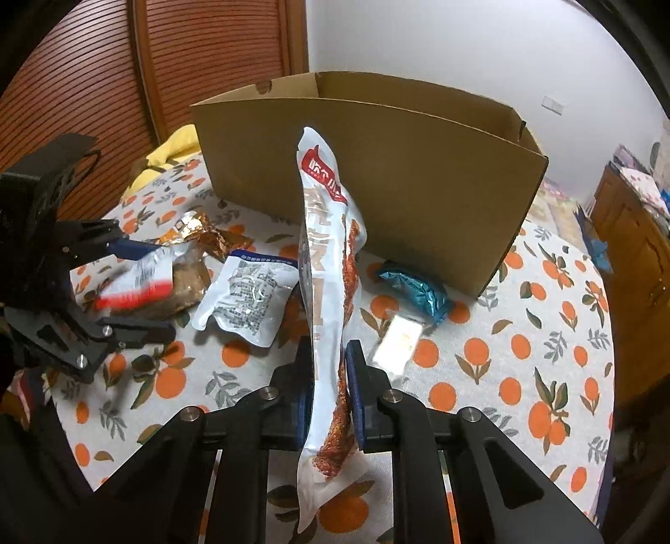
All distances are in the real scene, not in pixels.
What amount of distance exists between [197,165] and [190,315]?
315mm

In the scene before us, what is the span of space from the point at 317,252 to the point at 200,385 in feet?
0.415

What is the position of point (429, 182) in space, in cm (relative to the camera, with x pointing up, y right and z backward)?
(5.7, 6.1, -13.9)

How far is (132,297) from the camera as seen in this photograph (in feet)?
0.454

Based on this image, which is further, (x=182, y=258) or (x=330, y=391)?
(x=182, y=258)

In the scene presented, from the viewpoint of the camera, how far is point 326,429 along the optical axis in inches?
3.10

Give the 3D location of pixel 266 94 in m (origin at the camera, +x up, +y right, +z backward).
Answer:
(0.237, -0.080, -0.267)

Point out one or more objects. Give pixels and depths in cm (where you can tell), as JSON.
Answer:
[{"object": "orange-fruit tablecloth", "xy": [524, 356], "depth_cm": 14.4}, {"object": "wooden cabinet", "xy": [632, 234]}, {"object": "copper foil wrapper", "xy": [201, 239], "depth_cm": 21.5}, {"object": "small white-and-yellow packet", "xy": [398, 339], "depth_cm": 14.7}, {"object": "yellow cloth", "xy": [172, 147], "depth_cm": 54.2}, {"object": "red label", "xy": [322, 171], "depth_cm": 10.1}]

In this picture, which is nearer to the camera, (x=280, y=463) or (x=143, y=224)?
(x=280, y=463)

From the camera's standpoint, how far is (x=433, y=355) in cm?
15.4

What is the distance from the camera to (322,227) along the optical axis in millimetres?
89

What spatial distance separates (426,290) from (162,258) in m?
0.188

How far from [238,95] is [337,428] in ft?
1.076

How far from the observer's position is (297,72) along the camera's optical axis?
1592 millimetres

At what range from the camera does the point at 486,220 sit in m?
0.133

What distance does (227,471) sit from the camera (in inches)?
1.72

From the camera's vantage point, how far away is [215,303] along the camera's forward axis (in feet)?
0.537

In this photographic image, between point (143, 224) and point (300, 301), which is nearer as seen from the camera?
point (300, 301)
